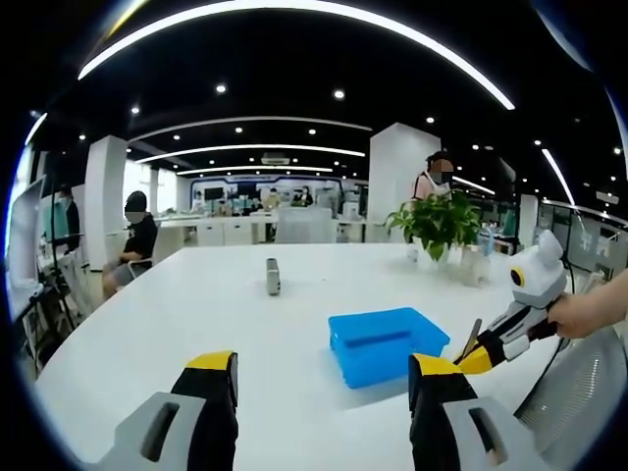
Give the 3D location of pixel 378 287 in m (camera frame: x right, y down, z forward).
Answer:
(0.158, 0.096, 0.601)

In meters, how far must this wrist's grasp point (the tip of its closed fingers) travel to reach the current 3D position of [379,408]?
0.170

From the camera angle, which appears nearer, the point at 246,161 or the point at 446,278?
the point at 446,278

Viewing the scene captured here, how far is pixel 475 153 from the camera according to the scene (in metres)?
3.265

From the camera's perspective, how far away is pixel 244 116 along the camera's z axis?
9.219 ft

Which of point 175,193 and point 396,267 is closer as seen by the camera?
point 396,267

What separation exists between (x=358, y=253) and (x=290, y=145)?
4.269 meters

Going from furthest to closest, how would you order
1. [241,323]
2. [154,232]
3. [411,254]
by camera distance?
[154,232] → [411,254] → [241,323]

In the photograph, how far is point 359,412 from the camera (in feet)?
0.644

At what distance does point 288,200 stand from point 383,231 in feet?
8.578

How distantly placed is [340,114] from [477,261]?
3.360 m

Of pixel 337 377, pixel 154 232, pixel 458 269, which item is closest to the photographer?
pixel 337 377

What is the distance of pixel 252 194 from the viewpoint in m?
4.774

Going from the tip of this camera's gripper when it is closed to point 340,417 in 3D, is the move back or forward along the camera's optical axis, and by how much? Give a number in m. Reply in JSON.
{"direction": "forward", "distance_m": 0.074}

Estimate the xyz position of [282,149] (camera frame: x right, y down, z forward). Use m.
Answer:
(-1.056, -2.567, 4.504)

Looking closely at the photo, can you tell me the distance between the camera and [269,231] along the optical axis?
3730 millimetres

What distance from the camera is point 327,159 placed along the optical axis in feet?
15.188

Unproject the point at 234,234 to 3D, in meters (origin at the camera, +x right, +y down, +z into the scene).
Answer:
(-1.162, -0.266, 2.444)

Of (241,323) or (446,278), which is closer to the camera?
(241,323)

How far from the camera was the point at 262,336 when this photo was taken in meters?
0.346

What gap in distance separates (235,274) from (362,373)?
549mm

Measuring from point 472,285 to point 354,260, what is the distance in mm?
495

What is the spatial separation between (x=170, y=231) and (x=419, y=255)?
340.6cm

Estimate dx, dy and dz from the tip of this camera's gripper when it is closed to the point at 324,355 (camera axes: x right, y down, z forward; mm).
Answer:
(-5, 104, 191)

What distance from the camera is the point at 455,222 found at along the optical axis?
628 mm

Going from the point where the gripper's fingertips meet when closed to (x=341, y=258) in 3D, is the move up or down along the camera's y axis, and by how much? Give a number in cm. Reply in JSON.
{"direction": "up", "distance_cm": 4.3}

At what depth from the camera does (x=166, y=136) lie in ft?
9.147
